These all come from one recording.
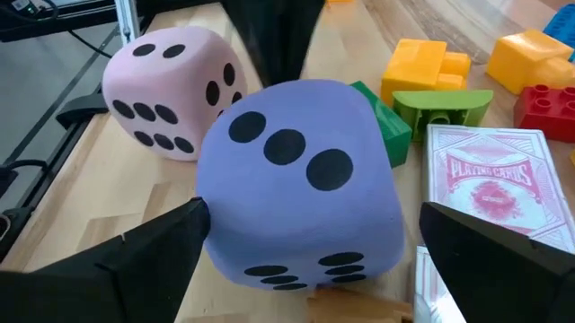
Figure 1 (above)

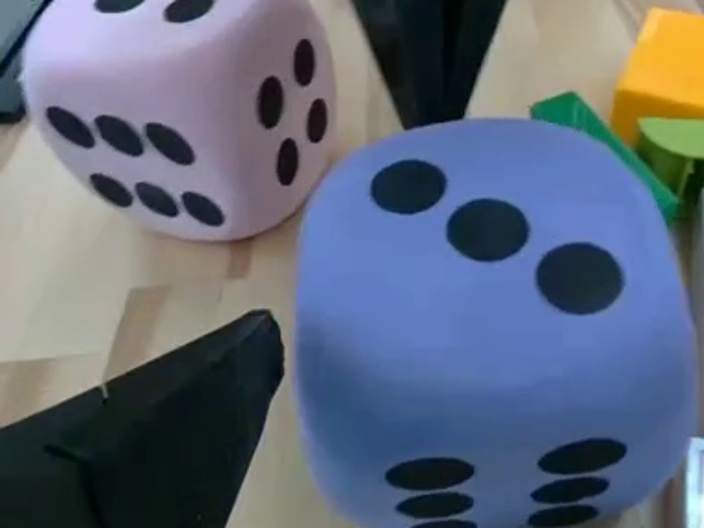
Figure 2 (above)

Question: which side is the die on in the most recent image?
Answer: Right.

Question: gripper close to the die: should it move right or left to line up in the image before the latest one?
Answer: Left.

